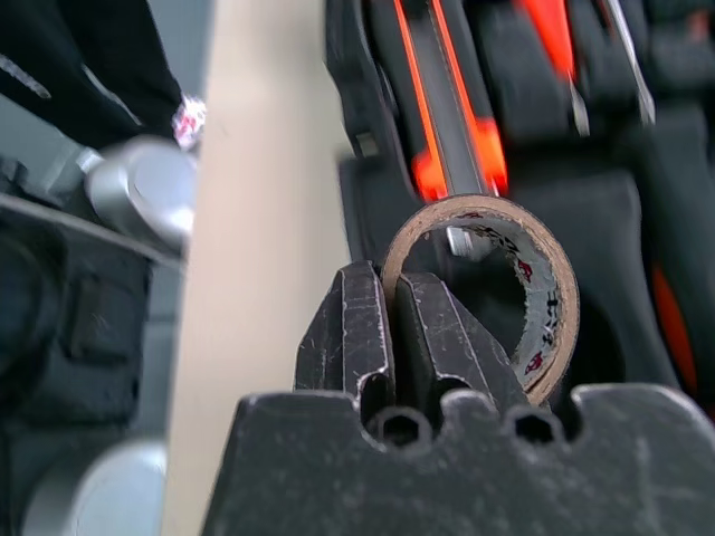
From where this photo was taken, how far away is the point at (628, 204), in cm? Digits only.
12
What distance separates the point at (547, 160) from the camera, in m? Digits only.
0.14
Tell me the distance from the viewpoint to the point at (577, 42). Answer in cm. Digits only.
14
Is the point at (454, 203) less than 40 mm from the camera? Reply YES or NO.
NO
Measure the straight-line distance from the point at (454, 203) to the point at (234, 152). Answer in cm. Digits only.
12
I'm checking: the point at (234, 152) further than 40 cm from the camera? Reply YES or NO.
NO
